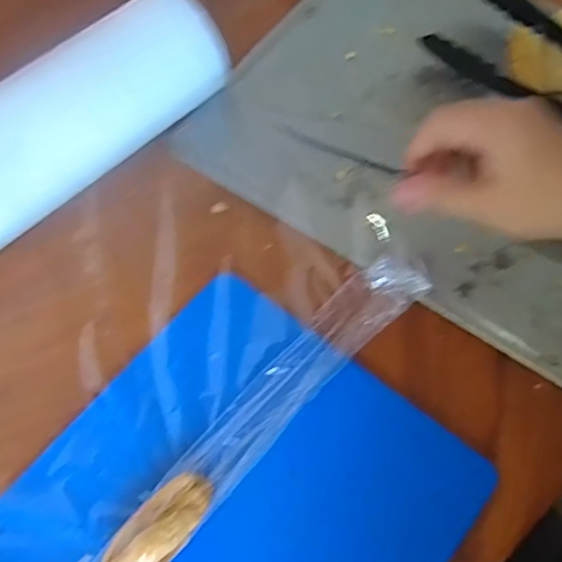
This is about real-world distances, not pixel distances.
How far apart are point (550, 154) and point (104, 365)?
309mm

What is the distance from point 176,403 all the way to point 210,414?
24 millimetres

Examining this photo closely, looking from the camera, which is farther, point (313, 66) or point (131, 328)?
point (313, 66)

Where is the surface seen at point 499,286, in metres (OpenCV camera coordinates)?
(0.162, 0.004, 0.407)

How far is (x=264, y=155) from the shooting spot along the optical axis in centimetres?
46.4

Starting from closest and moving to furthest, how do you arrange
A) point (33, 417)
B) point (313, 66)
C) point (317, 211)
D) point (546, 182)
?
point (546, 182) → point (33, 417) → point (317, 211) → point (313, 66)

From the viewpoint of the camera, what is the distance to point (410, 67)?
0.52 metres

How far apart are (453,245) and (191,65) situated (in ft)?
0.76

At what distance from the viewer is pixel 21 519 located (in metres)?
0.35

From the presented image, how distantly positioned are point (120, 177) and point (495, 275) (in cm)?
28.3

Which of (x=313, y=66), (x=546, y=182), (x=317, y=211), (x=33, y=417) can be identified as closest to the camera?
(x=546, y=182)

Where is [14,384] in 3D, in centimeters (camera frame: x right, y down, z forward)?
(-17.2, 6.9, 39.0)

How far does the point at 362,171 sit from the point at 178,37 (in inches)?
6.42

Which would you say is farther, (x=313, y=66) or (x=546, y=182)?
(x=313, y=66)

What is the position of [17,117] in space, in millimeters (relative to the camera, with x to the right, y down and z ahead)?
(-162, -101, 387)

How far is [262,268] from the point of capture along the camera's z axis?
418mm

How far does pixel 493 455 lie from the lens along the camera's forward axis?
13.89 inches

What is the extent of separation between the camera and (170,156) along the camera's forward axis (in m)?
0.45

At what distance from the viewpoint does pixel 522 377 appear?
376 millimetres

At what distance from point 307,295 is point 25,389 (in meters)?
0.20

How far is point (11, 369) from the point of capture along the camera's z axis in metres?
0.39

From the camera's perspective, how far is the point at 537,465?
349 mm
